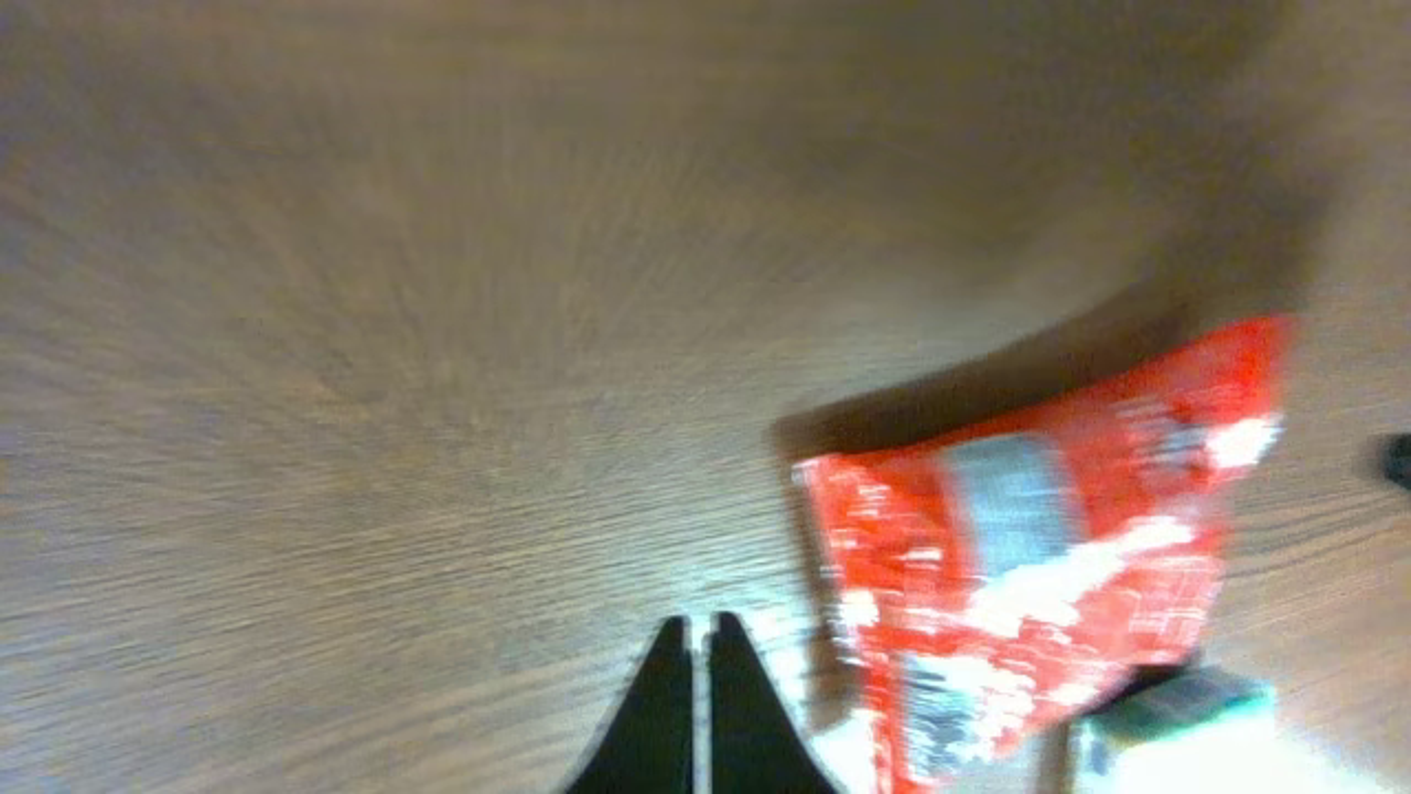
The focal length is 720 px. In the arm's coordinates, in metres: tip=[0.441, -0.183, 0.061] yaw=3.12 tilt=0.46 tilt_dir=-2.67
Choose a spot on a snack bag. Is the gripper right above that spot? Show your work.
Snack bag: pixel (1021, 532)
Where the gripper would land: (573, 473)
Gap right in the image ≈ 0.102 m
Gap up in the image ≈ -0.018 m
Image right, in the arm's axes = (cos(yaw), sin(yaw)) = (cos(3.12), sin(3.12)) = (-1.000, 0.022)
Image up, in the arm's axes = (-sin(yaw), cos(yaw)) = (-0.022, -1.000)
Move = gap right × image right + gap up × image up = 0.102 × (-1.000, 0.022) + (-0.018) × (-0.022, -1.000) = (-0.102, 0.020) m
Target = tip + move = (0.441, -0.183) + (-0.102, 0.020) = (0.339, -0.163) m
Distance to move = √((-0.102)² + 0.020²) = 0.104 m
Lined up (within 0.02 m)? 0.104 ≥ 0.02, so no
